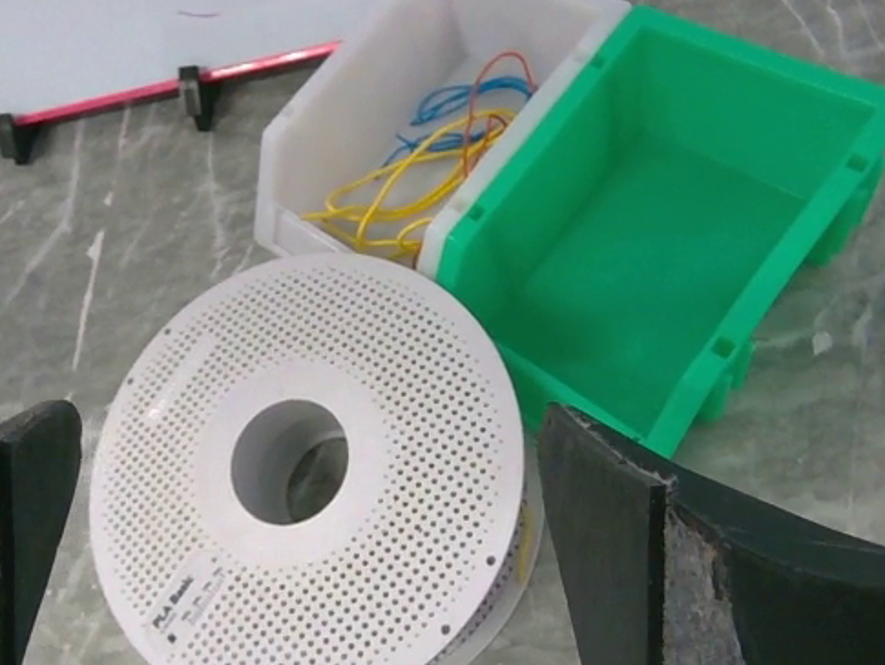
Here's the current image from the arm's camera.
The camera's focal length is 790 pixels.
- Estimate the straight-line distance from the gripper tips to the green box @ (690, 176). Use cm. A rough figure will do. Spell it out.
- thirty-one centimetres
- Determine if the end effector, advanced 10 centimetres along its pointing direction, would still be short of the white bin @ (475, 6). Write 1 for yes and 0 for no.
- 1
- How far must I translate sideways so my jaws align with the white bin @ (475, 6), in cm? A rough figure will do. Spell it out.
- right eight centimetres
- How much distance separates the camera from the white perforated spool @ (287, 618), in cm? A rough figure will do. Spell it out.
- thirty-one centimetres
